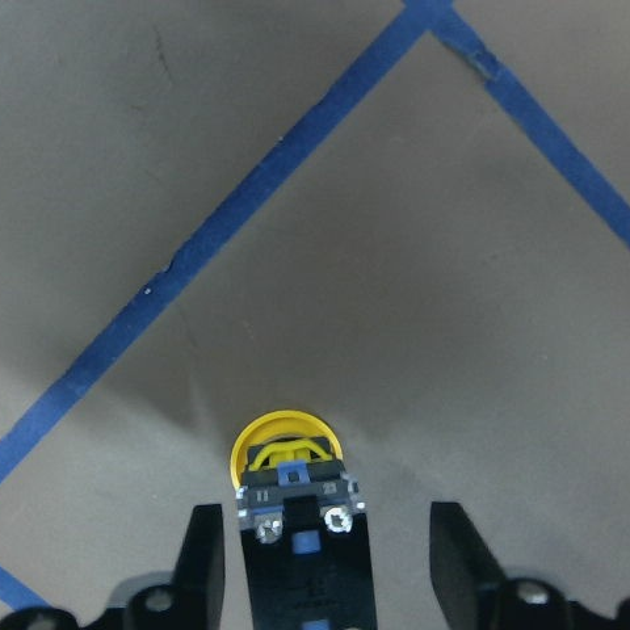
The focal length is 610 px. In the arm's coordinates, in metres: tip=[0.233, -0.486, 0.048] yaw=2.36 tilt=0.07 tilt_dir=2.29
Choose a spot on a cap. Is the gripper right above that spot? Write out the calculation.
Cap: at (282, 440)
Where the gripper would land: (325, 535)
Gap right in the picture ≈ -0.008 m
Gap up in the picture ≈ 0.016 m
Picture right, in the arm's axes = (cos(yaw), sin(yaw)) = (cos(2.36), sin(2.36)) = (-0.710, 0.704)
Picture up, in the arm's axes = (-sin(yaw), cos(yaw)) = (-0.704, -0.710)
Move = gap right · picture right + gap up · picture up = -0.008 · (-0.710, 0.704) + 0.016 · (-0.704, -0.710) = (-0.006, -0.017) m
Target = tip + move = (0.233, -0.486) + (-0.006, -0.017) = (0.227, -0.503) m
Distance to move = √((-0.006)² + (-0.017)²) = 0.018 m
Lined up (within 0.02 m)? 0.018 < 0.02, so yes
